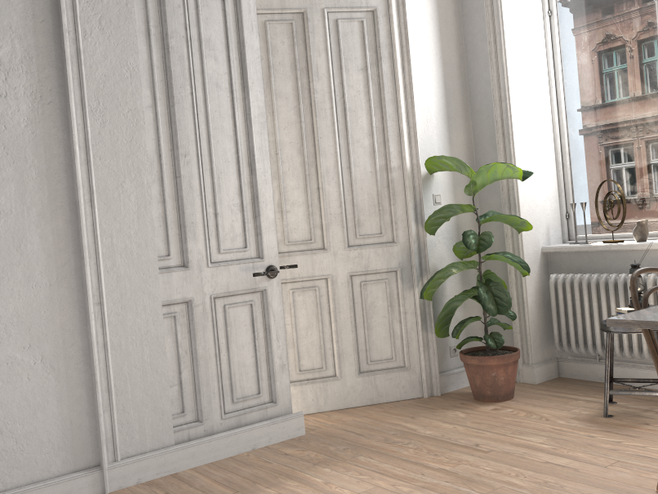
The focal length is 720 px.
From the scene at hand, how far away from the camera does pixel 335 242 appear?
15.9 feet

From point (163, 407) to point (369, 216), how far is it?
1.91 meters

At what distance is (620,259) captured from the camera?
4848 mm

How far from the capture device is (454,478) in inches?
134

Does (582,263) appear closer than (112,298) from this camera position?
No

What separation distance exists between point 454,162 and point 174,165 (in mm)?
1933

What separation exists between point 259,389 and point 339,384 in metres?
0.78

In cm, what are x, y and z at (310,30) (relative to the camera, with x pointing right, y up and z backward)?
(-12, 144, -478)

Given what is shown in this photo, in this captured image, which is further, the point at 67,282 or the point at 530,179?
the point at 530,179

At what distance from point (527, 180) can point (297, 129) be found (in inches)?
66.4

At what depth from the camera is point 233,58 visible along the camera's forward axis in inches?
165

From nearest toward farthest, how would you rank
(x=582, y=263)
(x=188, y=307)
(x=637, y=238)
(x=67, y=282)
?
(x=67, y=282) < (x=188, y=307) < (x=637, y=238) < (x=582, y=263)

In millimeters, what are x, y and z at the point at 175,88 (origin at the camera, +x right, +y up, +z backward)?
(-845, 870, -3930)

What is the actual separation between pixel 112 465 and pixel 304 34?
2.92m

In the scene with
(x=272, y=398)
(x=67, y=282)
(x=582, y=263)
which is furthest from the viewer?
(x=582, y=263)

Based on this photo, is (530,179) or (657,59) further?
(530,179)

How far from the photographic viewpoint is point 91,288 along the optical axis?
358cm

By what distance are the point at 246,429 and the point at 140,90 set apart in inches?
77.1

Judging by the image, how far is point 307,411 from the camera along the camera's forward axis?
4.79m

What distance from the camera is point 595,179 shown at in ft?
17.1

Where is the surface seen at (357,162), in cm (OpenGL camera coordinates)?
(19, 57, -489)

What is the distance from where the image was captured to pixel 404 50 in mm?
4951

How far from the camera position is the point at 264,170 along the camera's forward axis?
14.0 feet
